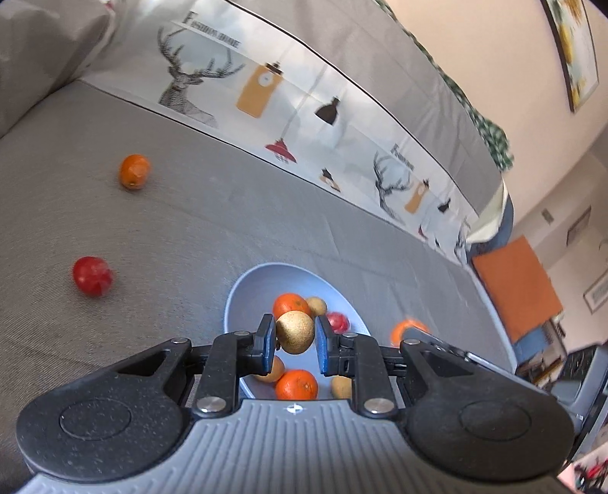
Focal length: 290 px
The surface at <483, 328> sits 0.81 meters from the camera.
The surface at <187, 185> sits 0.34 meters from the camera.
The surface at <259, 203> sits 0.42 meters from the camera.
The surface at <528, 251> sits 1.26 meters from the camera.
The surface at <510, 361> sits 0.87 meters from the camera.
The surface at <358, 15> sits 0.48 meters from the camera.
